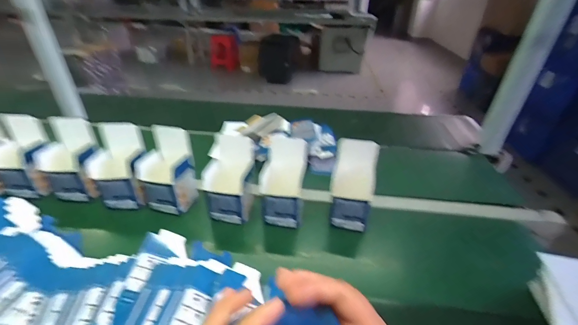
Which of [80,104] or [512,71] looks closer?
[512,71]

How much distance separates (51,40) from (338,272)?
1105 mm

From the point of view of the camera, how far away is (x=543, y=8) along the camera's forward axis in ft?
2.226

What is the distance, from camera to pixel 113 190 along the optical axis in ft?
2.091

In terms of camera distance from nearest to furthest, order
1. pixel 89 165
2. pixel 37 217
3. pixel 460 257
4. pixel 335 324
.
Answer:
pixel 335 324 < pixel 37 217 < pixel 89 165 < pixel 460 257

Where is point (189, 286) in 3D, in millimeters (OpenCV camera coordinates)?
(-150, 188, 426)

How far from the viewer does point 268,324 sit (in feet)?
0.642

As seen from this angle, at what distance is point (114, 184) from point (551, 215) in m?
1.020

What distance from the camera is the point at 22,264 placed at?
0.403 m

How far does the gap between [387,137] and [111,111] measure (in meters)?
1.113

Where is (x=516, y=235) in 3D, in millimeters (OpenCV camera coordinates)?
(532, 170, 661)

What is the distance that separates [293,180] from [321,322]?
1.248 feet

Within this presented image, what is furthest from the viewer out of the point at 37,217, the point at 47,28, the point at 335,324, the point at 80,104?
the point at 80,104

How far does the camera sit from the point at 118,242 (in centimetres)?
62.8

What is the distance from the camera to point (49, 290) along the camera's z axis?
397mm

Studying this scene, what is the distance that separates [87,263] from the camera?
1.437 feet

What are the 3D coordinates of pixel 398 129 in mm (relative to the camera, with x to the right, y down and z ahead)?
(410, -123, 1052)

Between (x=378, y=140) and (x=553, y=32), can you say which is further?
(x=378, y=140)

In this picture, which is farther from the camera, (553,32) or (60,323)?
(553,32)

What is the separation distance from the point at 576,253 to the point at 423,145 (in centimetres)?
123.9

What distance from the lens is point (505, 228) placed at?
0.662 metres

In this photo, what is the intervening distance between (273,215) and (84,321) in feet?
1.157

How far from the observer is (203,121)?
1.263 m
